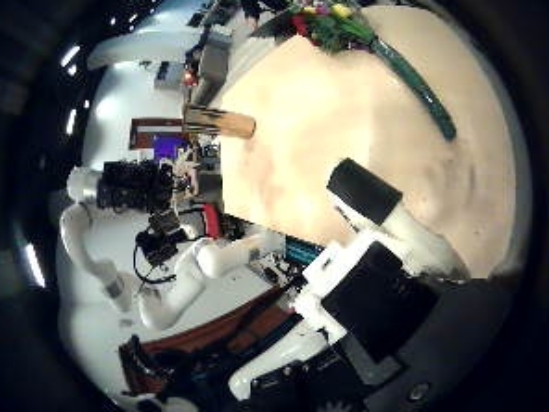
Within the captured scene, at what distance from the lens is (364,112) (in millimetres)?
247

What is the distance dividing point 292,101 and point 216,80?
2.751 m

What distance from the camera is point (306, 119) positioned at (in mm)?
361

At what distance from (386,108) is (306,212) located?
0.344 metres

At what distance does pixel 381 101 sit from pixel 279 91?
13.71 inches

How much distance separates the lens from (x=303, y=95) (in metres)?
0.351

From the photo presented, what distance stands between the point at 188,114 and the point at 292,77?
0.365 meters

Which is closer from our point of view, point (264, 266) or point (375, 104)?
point (375, 104)

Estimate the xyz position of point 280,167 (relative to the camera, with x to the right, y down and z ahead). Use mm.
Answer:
(22, -129, 468)

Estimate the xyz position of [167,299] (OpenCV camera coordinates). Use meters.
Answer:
(-0.344, 0.306, 0.330)

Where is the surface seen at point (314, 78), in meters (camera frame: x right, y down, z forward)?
(0.117, -0.374, 0.310)

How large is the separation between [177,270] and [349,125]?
664mm

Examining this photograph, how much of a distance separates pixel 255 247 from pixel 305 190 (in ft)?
0.888

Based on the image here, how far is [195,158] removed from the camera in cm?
124.8

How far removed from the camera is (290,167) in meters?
0.438

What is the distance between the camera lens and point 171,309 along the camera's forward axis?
320 millimetres

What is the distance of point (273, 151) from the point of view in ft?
1.578

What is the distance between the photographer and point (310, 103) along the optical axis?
34.0 cm

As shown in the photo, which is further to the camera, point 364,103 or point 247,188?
point 247,188

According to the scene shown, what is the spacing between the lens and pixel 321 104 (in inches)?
12.54

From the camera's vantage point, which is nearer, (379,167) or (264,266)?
(379,167)

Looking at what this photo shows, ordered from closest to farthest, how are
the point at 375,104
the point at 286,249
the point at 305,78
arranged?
the point at 375,104, the point at 305,78, the point at 286,249

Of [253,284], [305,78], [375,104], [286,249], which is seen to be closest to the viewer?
[375,104]
